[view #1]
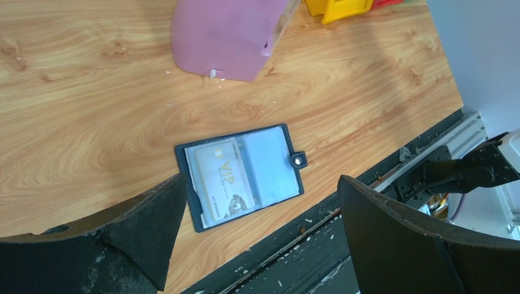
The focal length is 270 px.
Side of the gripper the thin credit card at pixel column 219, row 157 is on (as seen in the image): left
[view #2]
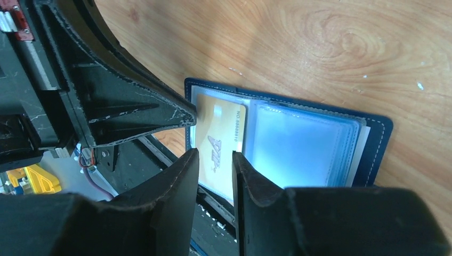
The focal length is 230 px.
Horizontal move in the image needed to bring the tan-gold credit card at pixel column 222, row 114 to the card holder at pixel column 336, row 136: right.
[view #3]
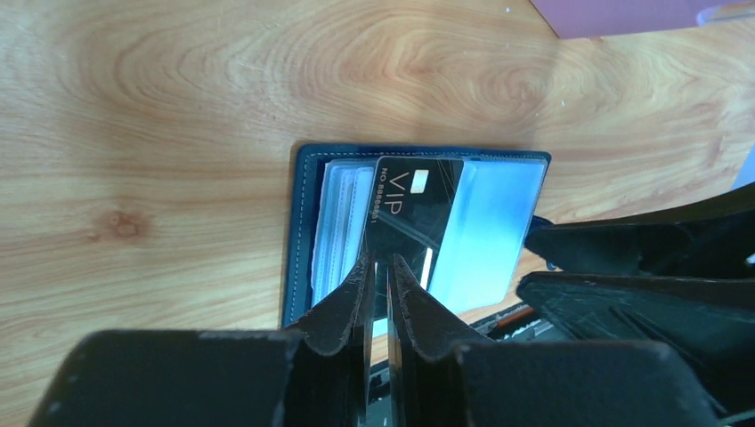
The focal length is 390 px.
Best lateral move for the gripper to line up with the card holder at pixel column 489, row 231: right.
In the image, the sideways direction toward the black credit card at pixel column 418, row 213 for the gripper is right.
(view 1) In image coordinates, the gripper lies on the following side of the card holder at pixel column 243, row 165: right.
